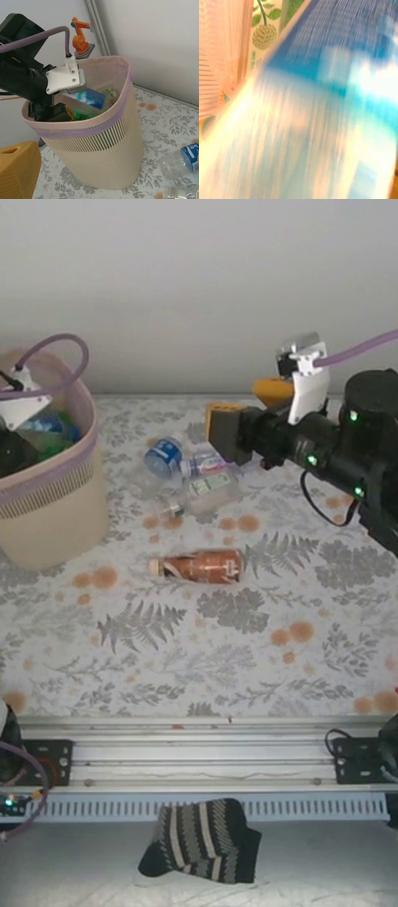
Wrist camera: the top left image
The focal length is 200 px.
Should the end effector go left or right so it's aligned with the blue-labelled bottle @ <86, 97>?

That's left.

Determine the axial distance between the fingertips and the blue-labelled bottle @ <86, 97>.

Looks like 29.6 centimetres.

